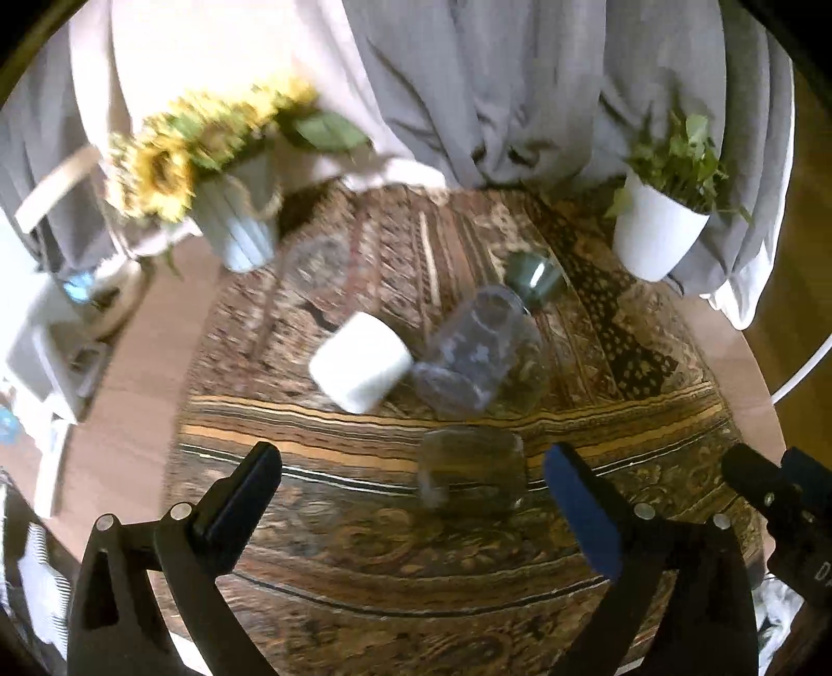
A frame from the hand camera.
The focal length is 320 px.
The breadth of the white cup is about 75 millimeters.
The Euclidean distance from the patterned cloth @ (x=345, y=581) to the white pot @ (x=657, y=231) measures 531 millimeters.
The patterned cloth lies at roughly 195 millimeters from the camera.
